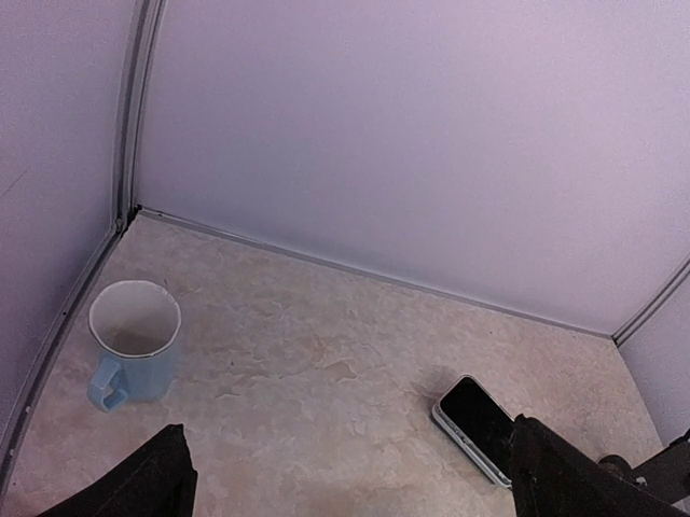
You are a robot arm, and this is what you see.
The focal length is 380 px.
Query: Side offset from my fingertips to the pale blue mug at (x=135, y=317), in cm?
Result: Just about 20.3 cm left.
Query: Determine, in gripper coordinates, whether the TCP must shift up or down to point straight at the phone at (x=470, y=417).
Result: Shift down.
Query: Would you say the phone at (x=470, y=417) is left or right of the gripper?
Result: I'd say right.
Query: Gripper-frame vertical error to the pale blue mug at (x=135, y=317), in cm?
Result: You'd move 10.7 cm down.
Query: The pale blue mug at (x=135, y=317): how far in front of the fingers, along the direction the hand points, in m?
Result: That'd be 0.208 m.
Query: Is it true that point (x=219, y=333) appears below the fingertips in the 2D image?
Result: No.
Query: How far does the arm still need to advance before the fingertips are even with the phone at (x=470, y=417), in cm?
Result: 23.7 cm forward.
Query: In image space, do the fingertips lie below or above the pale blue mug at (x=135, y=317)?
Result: The fingertips appear below the pale blue mug at (x=135, y=317) in the picture.
